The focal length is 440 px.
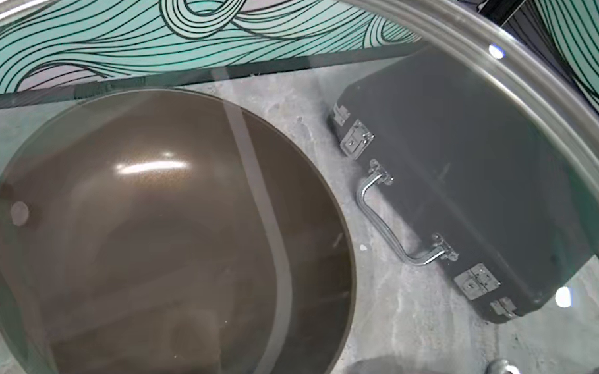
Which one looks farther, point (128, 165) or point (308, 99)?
point (308, 99)

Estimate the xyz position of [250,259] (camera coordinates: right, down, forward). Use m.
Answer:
(-0.050, 0.068, 0.435)

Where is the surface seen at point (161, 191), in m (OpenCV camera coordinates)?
(-0.138, 0.003, 0.427)

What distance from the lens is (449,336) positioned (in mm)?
517

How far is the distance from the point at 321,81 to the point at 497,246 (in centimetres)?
29.0

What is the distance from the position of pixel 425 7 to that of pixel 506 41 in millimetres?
26

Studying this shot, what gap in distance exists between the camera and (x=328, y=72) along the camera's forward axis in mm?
671

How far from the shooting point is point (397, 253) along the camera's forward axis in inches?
21.69

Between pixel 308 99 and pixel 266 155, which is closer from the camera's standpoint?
pixel 266 155

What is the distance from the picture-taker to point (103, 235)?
0.39 metres

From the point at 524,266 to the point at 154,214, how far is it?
389 millimetres

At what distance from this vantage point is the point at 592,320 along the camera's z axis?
60.6 cm

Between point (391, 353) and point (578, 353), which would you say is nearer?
point (391, 353)

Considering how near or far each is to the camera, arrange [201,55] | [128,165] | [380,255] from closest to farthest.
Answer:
[128,165], [380,255], [201,55]

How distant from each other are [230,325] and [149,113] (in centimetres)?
20.6

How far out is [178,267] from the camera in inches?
16.06

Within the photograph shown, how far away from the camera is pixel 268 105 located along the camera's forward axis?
59.8 centimetres

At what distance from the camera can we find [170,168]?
1.427 feet

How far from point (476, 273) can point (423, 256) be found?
0.06m

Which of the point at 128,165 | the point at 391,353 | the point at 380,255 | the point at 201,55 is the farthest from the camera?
the point at 201,55

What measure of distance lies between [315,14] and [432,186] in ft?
0.88

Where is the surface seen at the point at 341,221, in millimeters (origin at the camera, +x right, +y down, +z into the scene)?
(34, 33, 439)

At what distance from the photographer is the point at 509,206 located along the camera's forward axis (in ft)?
1.82
